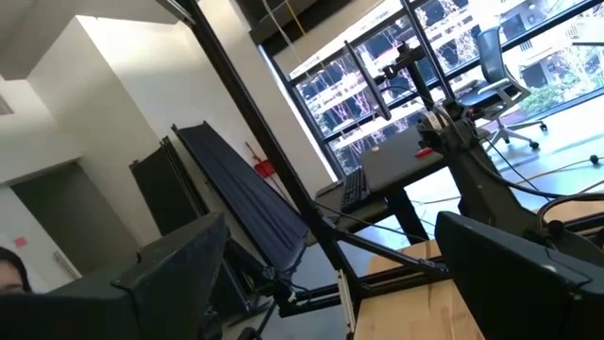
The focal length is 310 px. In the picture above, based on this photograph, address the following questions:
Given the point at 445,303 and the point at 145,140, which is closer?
the point at 445,303

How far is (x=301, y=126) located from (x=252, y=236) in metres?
1.595

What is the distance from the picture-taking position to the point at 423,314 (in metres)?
0.692

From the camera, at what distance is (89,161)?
11.131 feet

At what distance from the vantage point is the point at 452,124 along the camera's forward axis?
48.4cm

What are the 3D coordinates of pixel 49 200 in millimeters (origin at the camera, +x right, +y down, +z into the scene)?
(-2726, 306, 3184)

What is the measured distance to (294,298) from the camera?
975 millimetres

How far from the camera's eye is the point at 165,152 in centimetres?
302.1

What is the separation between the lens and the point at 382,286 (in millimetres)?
839

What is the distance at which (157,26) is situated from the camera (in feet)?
11.908

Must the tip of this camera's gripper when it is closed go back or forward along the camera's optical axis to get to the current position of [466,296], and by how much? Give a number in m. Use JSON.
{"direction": "back", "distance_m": 0.018}

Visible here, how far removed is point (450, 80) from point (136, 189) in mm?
3781

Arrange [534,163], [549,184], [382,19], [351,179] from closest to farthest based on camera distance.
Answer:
[351,179], [549,184], [534,163], [382,19]

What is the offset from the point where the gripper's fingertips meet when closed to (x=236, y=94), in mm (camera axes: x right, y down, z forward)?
(-180, -199, 612)

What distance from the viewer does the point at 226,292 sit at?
3075 mm

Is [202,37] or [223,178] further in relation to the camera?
[223,178]

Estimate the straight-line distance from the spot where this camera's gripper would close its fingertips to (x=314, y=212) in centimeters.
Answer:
68.2

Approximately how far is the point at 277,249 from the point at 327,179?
1.230m

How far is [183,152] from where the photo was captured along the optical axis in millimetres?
3132

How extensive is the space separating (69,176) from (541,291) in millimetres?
4316

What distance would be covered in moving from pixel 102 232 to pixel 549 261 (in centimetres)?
419.9

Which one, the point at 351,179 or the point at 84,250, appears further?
the point at 84,250

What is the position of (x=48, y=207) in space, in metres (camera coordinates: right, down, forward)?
(-2.711, 0.372, 3.155)

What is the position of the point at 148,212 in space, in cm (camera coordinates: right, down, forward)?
(-179.0, 46.4, 341.1)

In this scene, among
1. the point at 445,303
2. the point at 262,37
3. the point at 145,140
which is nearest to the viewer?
the point at 445,303

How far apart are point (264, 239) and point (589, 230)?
2.846m

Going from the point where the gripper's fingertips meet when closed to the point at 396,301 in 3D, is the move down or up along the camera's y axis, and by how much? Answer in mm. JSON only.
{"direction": "down", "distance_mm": 311}
